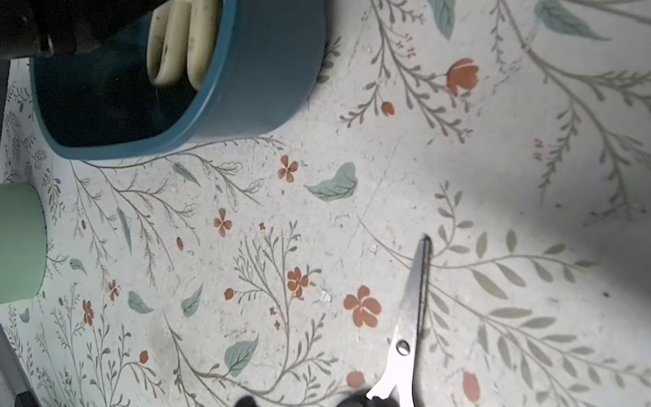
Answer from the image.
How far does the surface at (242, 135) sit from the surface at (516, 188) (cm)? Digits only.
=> 10.6
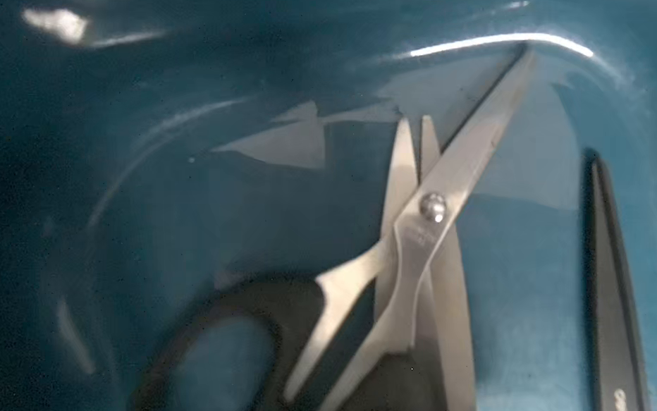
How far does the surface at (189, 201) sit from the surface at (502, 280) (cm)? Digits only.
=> 6.8
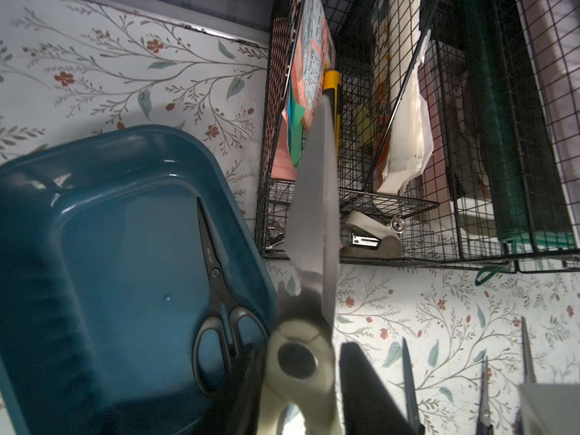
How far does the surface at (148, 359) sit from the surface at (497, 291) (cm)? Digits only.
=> 44.3
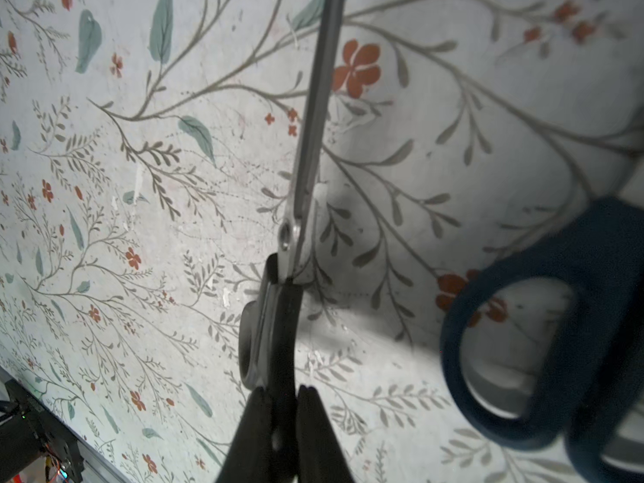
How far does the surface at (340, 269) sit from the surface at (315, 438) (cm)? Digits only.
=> 5.7
